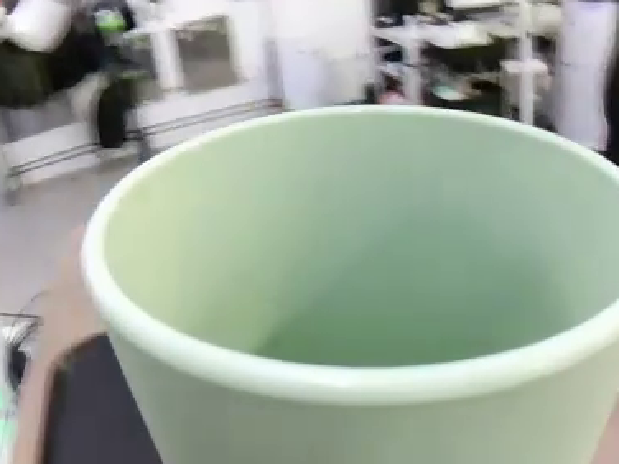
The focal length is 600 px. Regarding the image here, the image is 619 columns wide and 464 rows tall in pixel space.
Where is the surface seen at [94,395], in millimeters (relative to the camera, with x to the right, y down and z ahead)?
(-238, 175, 605)

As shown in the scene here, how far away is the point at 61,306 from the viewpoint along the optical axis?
78.9 cm

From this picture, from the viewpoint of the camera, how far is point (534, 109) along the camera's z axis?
10.586 feet

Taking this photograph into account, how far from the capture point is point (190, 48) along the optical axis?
153.96 inches

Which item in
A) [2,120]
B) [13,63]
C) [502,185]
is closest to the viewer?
[502,185]

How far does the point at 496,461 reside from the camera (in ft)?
0.197

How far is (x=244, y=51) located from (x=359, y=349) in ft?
13.464

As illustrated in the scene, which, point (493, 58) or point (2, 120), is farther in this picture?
point (2, 120)

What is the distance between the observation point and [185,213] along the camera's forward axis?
10.9 centimetres

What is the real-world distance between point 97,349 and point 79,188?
346.9cm

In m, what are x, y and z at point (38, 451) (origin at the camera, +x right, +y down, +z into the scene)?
(-0.276, 0.214, 0.526)

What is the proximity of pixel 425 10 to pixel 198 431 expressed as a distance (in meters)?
3.780

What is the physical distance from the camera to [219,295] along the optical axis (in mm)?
121

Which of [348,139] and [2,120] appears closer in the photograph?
[348,139]

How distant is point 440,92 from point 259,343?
301.4 cm

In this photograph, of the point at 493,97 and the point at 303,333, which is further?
the point at 493,97

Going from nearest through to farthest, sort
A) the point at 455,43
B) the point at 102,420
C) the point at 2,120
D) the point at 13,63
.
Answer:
1. the point at 102,420
2. the point at 455,43
3. the point at 13,63
4. the point at 2,120

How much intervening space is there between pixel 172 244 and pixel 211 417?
51 millimetres

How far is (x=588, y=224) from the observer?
0.094 meters

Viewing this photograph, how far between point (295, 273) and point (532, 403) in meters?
0.079

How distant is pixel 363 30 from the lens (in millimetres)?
4149

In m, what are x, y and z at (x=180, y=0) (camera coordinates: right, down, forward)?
(-0.892, -1.568, 3.768)

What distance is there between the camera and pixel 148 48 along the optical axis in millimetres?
3844
